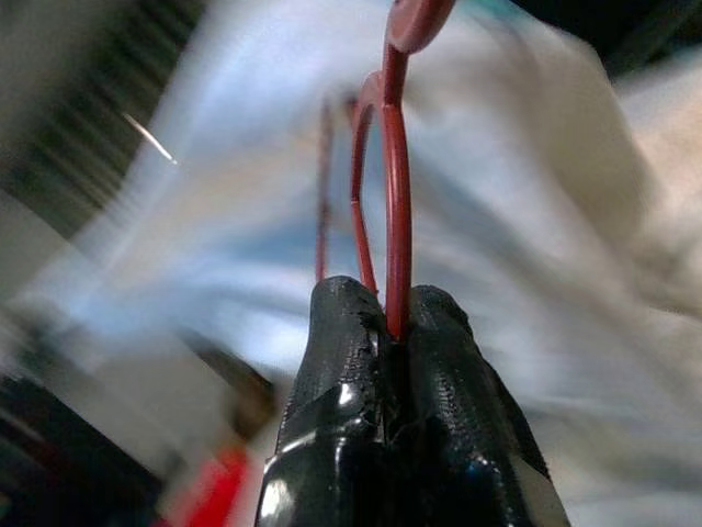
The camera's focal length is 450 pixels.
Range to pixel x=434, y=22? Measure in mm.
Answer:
62
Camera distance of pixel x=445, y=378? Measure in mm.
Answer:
64
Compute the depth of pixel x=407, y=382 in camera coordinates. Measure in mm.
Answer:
69
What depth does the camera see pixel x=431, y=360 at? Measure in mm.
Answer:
67
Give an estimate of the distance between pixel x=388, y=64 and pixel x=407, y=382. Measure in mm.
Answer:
53
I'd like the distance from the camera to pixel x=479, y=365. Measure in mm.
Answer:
68
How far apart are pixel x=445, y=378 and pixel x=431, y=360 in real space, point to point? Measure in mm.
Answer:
4
